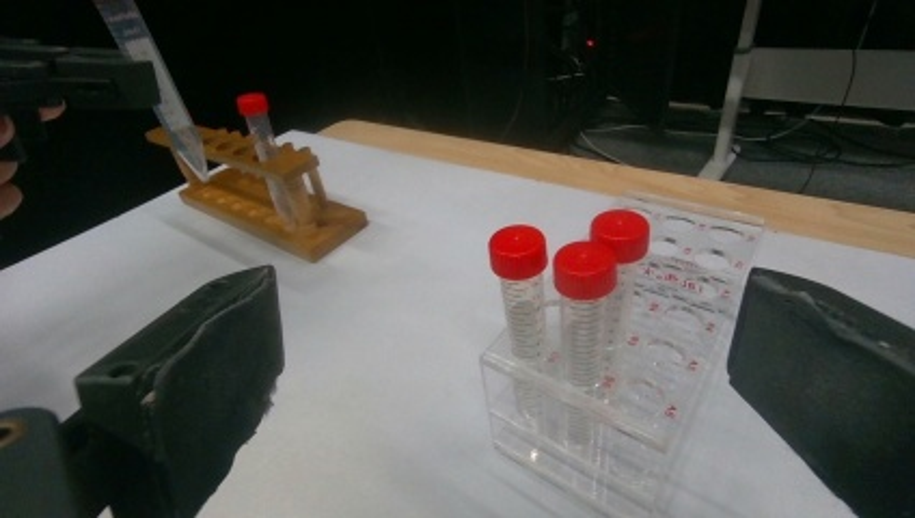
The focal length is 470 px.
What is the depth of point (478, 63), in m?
1.509
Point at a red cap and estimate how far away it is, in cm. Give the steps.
Position in the image: (516, 242)
Endpoints: (489, 256), (545, 249)
Span in pixels = √((545 - 489)² + (256 - 249)²) = 56 px
True span ≈ 2.0 cm
Depth = focal length × true span / span in pixels = 470 × 2.0 / 56 = 16.8 cm
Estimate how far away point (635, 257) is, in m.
0.166
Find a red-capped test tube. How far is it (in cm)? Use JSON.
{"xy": [620, 229], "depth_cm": 16.6}
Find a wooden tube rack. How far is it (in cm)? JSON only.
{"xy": [229, 197], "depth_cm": 49.4}
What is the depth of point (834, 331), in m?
0.068
